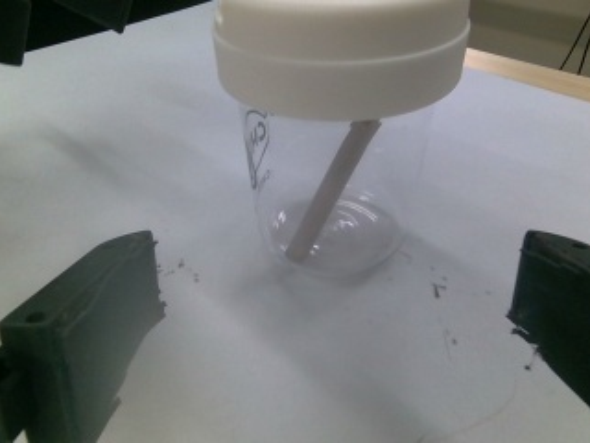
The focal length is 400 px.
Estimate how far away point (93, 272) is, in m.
0.063
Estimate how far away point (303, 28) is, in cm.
10.1
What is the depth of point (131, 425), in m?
0.136
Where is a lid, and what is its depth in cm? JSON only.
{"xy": [323, 59], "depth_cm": 10.5}
